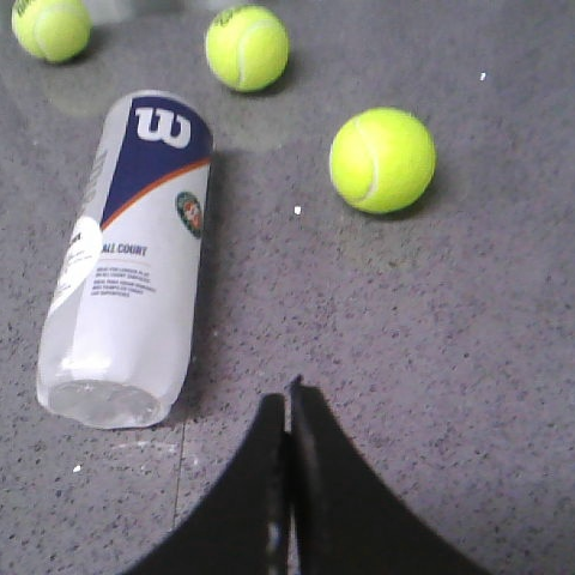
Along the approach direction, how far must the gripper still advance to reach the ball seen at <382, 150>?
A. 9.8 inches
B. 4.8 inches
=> A.
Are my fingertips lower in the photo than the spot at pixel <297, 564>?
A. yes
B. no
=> B.
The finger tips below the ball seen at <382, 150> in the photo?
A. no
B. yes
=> B.
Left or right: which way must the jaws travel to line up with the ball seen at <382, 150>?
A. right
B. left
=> A.
